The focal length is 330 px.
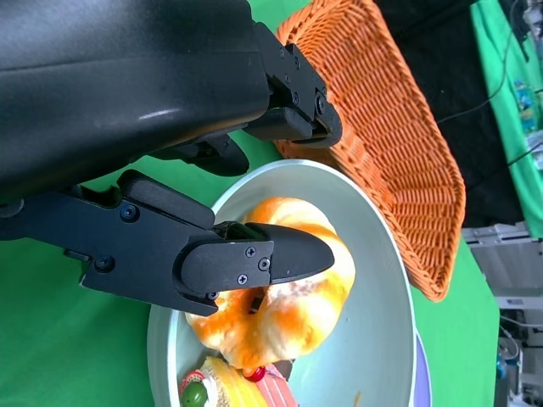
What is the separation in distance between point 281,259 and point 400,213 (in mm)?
341

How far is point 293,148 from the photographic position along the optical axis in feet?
1.00

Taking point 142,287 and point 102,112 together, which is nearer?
point 102,112

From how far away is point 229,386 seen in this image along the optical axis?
0.631 ft

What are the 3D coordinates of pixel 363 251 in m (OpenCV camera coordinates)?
(0.070, 0.038, 0.271)

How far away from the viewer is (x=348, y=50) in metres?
0.37

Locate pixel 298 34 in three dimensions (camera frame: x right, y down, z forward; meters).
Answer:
(0.016, -0.126, 0.246)

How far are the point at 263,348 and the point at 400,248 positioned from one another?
15.9 centimetres

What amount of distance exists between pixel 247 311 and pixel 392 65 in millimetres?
313

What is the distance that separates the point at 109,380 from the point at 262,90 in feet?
0.63

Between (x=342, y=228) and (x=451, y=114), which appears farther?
(x=451, y=114)

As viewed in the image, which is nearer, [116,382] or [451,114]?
[116,382]

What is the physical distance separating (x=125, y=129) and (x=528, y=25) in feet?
4.43

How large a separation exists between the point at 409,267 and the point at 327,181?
123 millimetres

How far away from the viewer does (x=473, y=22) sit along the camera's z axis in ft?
2.21

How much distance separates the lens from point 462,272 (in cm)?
56.3

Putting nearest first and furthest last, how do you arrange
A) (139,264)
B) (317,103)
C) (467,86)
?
(139,264) < (317,103) < (467,86)

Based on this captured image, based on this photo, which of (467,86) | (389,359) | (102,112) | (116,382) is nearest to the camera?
(102,112)

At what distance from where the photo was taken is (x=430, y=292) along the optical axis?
309mm

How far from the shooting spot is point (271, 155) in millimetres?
317

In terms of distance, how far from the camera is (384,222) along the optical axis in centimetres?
25.2

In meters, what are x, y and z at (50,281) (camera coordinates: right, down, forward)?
(-0.127, 0.043, 0.184)

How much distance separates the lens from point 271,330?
178 mm
